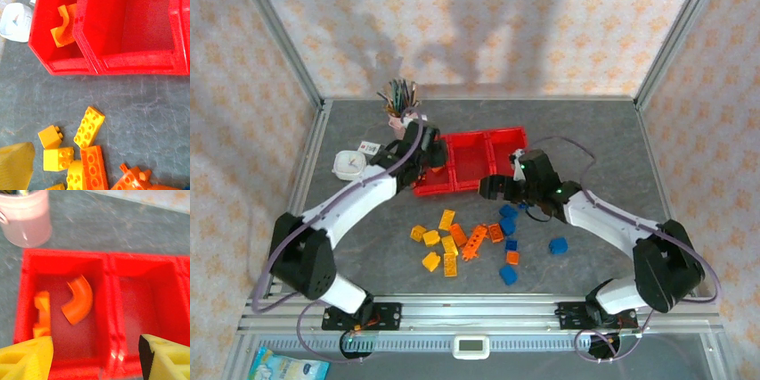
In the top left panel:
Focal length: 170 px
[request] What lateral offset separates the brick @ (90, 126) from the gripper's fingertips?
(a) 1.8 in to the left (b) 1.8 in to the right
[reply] (a)
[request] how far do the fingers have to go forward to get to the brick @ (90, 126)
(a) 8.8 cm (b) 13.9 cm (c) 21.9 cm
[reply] (b)
